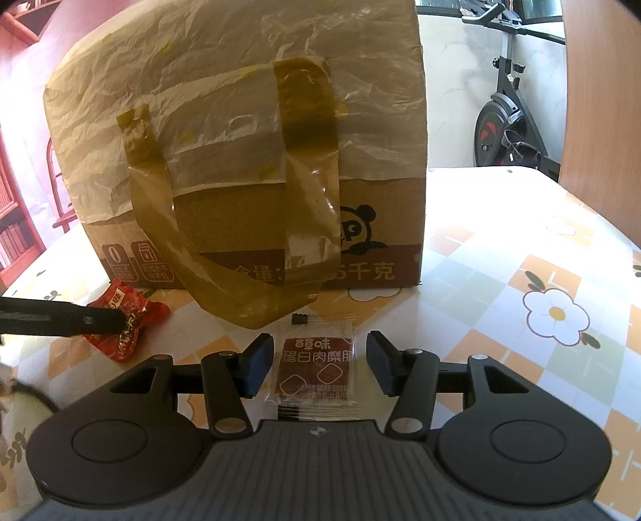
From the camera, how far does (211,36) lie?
0.370 ft

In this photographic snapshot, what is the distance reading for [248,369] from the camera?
3.60 inches

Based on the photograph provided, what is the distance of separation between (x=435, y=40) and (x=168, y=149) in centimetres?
154.0

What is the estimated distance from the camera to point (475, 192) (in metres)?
0.311

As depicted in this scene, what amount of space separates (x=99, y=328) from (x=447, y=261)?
0.268 m

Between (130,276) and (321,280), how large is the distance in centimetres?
18.5

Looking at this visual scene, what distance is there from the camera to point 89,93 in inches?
5.20

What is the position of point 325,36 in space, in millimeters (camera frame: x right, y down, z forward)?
(4, -108, 111)

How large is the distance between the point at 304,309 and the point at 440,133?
1.515 m

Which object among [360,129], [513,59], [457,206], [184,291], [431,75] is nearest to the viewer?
[360,129]

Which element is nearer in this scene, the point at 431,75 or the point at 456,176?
the point at 456,176

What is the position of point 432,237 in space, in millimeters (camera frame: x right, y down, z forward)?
(100, -24, 247)

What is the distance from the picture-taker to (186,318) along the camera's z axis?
0.206 metres

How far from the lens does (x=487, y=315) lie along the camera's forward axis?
0.546 ft

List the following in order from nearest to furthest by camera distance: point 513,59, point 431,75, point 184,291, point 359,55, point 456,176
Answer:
point 359,55
point 184,291
point 456,176
point 513,59
point 431,75

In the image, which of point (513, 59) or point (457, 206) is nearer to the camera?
point (457, 206)

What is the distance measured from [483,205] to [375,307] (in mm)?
194

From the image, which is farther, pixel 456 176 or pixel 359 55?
pixel 456 176

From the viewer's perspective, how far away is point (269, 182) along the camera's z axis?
160mm

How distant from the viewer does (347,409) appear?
0.134 m

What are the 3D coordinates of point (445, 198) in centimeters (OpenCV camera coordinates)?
(14.3, -7.5, 30.8)

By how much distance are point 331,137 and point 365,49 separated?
0.050m

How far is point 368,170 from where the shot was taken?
0.150 m
